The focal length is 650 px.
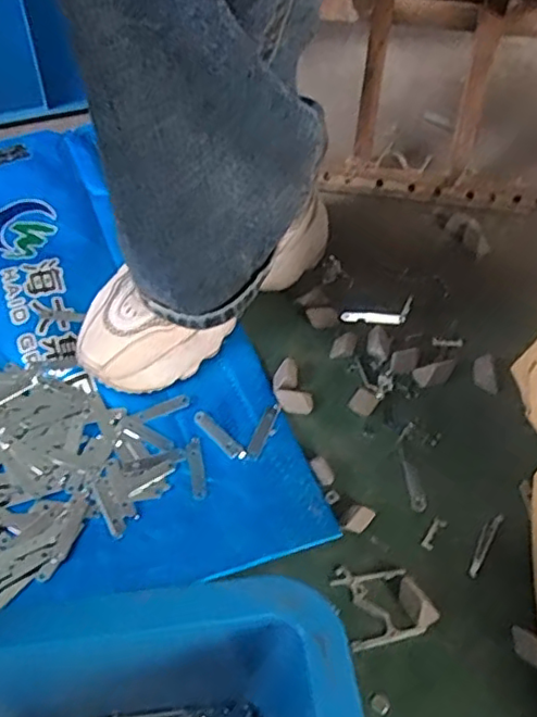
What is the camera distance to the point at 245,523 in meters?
0.455

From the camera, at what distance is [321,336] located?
579mm

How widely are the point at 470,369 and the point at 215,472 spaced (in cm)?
23.6

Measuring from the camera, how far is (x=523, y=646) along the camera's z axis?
42.7 cm

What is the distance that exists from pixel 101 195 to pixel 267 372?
0.263 meters

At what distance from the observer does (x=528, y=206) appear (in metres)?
0.679

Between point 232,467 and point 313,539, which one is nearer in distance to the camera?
point 313,539

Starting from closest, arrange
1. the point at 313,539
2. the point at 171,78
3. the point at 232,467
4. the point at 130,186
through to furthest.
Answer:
the point at 171,78
the point at 130,186
the point at 313,539
the point at 232,467

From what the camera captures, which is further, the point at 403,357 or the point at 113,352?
the point at 403,357

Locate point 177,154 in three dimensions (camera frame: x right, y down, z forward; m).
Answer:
(-0.047, -0.102, 0.339)

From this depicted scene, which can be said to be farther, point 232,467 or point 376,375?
point 376,375

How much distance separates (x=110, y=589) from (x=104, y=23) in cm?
33.3

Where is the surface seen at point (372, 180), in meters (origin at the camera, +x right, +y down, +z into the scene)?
(0.101, -0.173, 0.679)

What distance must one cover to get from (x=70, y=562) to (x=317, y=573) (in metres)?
0.177

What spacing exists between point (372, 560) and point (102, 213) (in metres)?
0.413

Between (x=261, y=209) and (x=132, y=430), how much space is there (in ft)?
0.663

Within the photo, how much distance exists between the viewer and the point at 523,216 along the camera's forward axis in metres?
0.675

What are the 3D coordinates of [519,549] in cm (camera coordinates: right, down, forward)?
(18.0, 13.9, 47.1)

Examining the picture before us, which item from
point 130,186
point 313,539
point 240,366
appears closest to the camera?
point 130,186

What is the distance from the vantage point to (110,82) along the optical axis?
28.3cm

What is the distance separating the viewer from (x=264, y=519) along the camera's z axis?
0.455 metres

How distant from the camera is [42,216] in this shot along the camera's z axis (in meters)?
0.630

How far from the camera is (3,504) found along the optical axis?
18.15 inches
